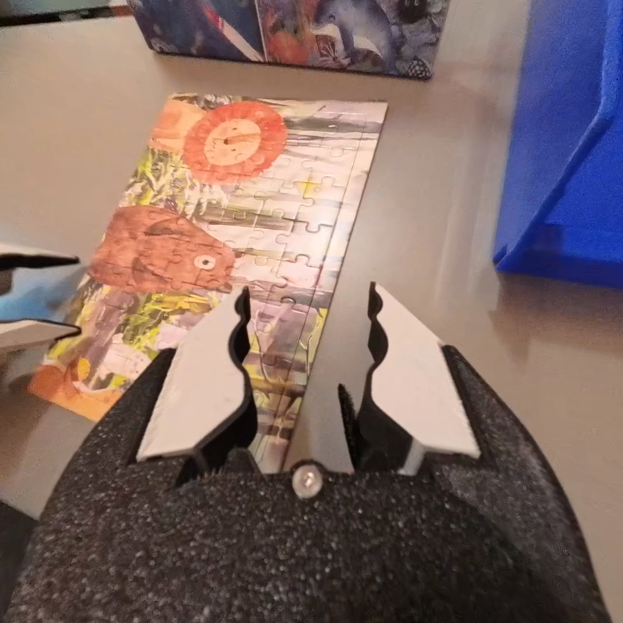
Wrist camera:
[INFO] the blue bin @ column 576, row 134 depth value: 0.085 metres
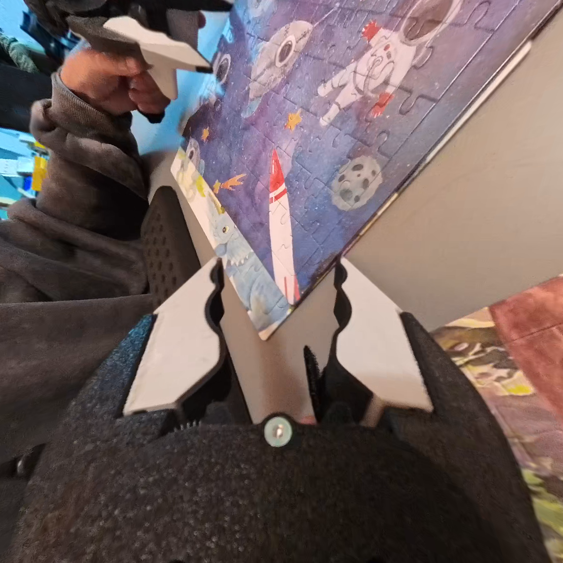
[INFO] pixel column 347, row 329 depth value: 0.083 metres
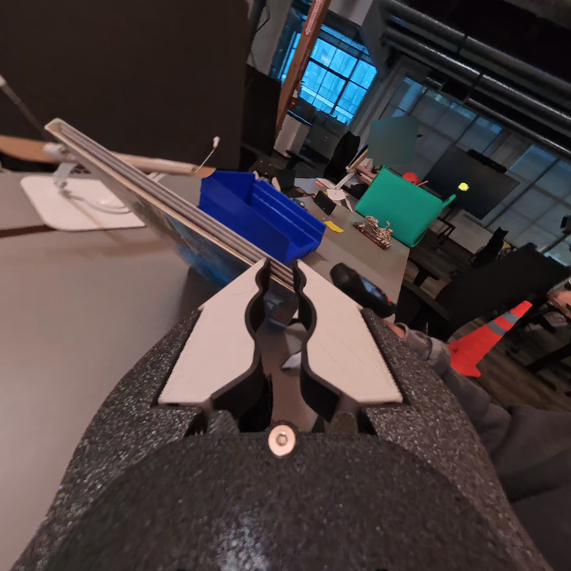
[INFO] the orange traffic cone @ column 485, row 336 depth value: 1.821 metres
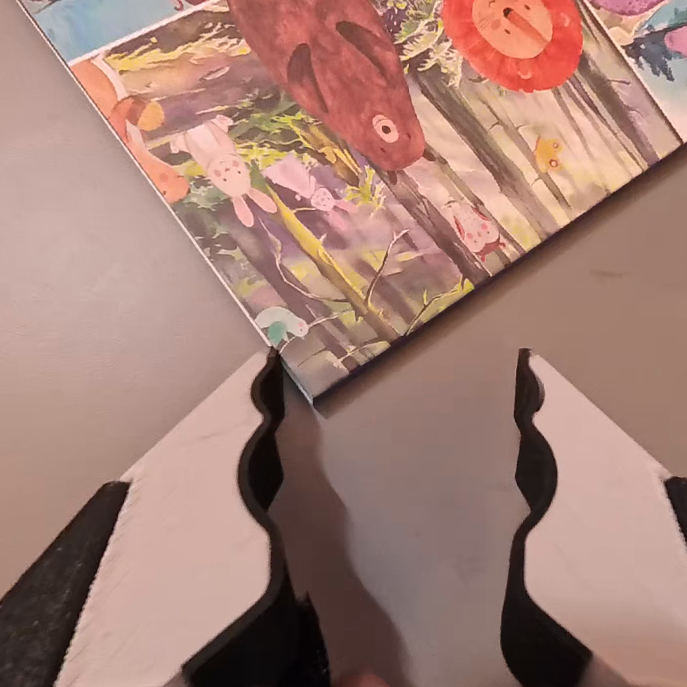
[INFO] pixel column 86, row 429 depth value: 0.148 metres
